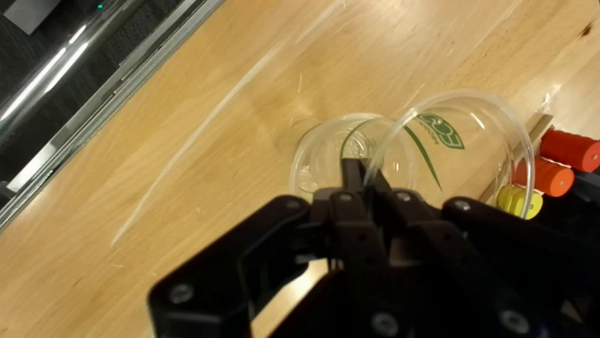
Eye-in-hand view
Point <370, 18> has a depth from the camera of 0.320 m.
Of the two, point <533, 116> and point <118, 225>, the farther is point <533, 116>.
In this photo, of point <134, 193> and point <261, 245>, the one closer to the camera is point <261, 245>.
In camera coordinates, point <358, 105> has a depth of 0.343 m.
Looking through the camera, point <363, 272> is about 0.080 m away.
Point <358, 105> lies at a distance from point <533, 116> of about 0.230 m.
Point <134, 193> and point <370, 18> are 0.268 m apart.
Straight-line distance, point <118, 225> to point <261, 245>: 0.264 m.
